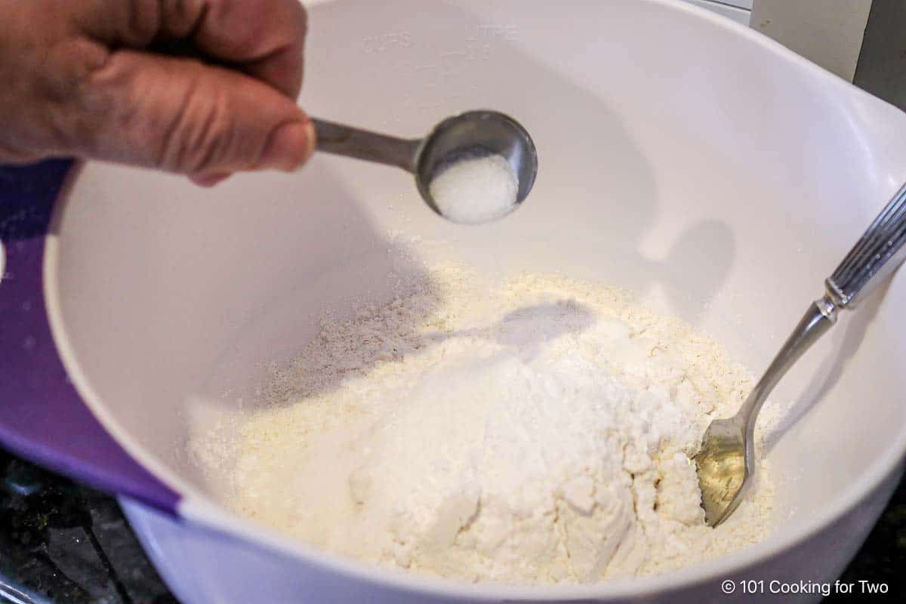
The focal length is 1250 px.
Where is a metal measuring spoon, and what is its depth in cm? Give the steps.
Pixel: (440, 149)
Edges: (317, 143), (536, 154)
Span in the image = √((536 − 317)² + (154 − 143)²) = 219 px
Physical span ≈ 6.1 cm
Distance = focal length × physical span / span in the image = 1250 × 6.1 / 219 = 34.8 cm
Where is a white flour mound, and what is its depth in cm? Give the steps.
Pixel: (499, 434)
Edges: (195, 443), (762, 475)
Span in the image = √((762 − 195)² + (475 − 443)²) = 568 px
Physical span ≈ 16.2 cm
Distance = focal length × physical span / span in the image = 1250 × 16.2 / 568 = 35.7 cm
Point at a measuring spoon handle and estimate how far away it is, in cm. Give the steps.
Pixel: (366, 145)
Edges: (315, 131), (417, 157)
Span in the image = √((417 − 315)² + (157 − 131)²) = 105 px
Physical span ≈ 2.7 cm
Distance = focal length × physical span / span in the image = 1250 × 2.7 / 105 = 32.1 cm
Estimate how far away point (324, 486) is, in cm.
35.0
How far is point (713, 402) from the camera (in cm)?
38.6
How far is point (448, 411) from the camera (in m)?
0.356
